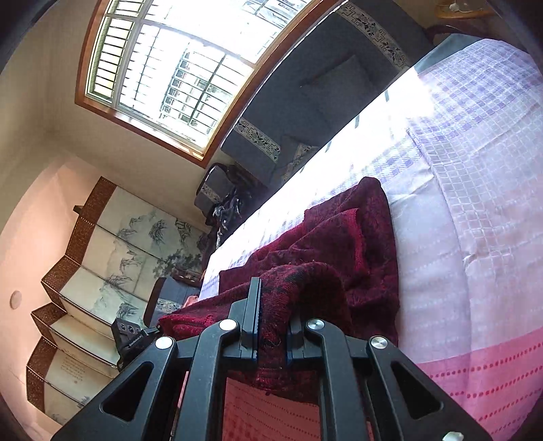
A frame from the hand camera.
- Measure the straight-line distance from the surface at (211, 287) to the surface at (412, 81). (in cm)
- about 88.0 cm
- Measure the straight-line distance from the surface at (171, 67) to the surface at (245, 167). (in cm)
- about 112.2 cm
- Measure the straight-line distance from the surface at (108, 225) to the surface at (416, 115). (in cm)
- about 241.0 cm
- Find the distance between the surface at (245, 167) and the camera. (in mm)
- about 1481 mm
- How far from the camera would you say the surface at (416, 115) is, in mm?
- about 242 mm
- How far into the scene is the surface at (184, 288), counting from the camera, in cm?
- about 167.6 cm
